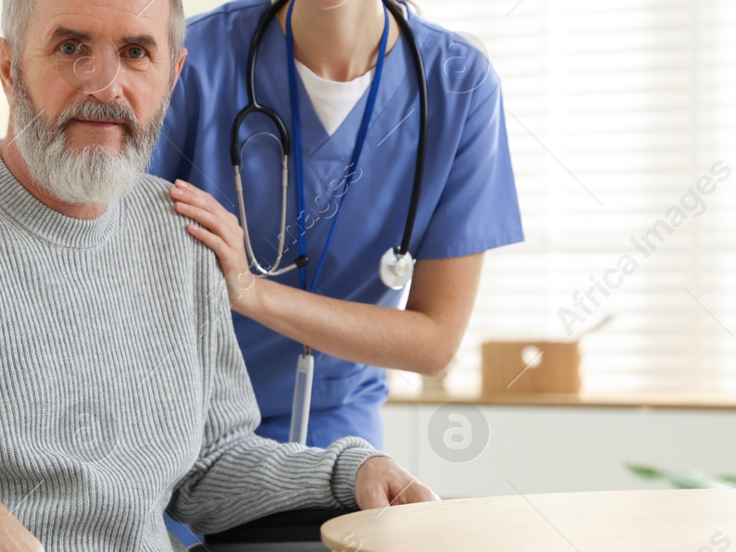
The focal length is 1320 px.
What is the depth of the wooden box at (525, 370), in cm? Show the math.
Edges: (481, 368), (579, 367)
Actual span ~ 25.0 cm
Span in pixels = sqrt((579 - 481)**2 + (368 - 367)**2) = 98 px
Distance from the camera = focal length * actual span / span in pixels = 1320 * 25.0 / 98 = 336.7 cm
